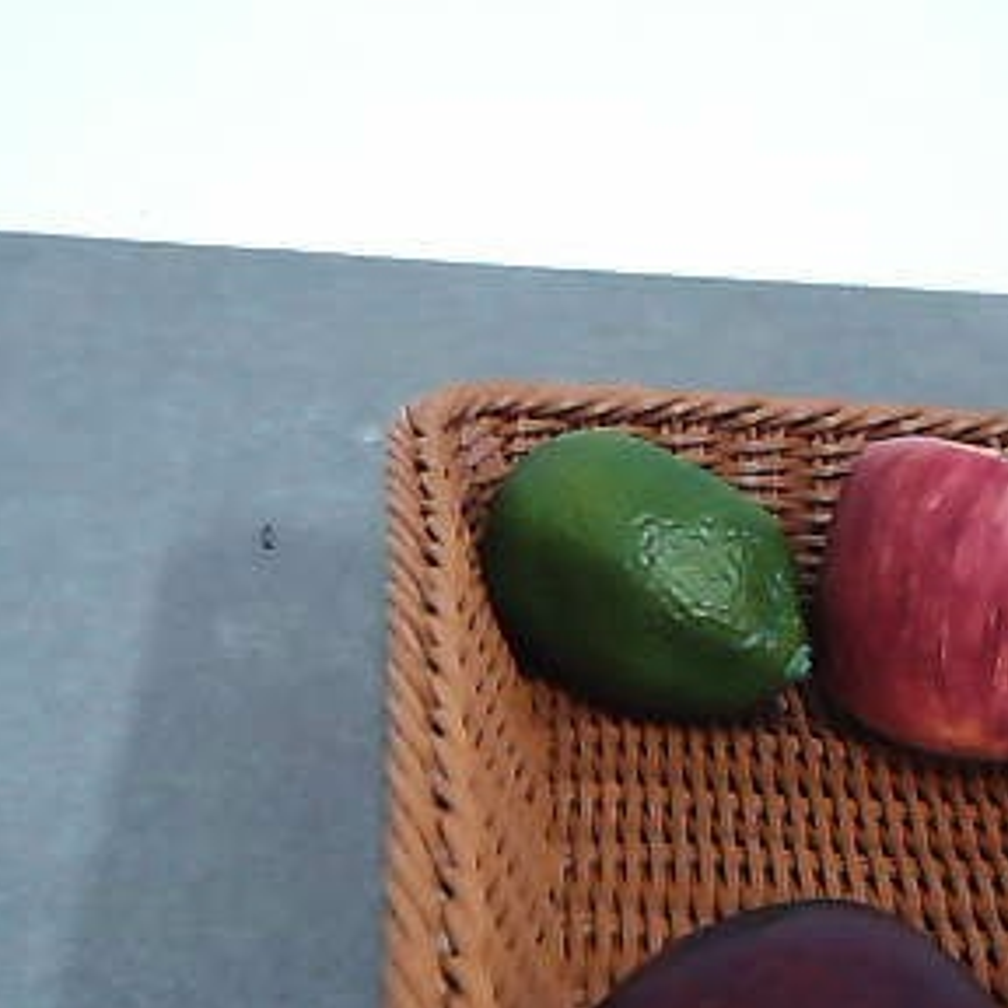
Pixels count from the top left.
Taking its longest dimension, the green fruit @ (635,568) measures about 8.0 centimetres.
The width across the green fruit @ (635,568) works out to 5.6 centimetres.
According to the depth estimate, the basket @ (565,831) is 33.6 centimetres from the camera.
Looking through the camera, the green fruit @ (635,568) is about 34.8 centimetres away.
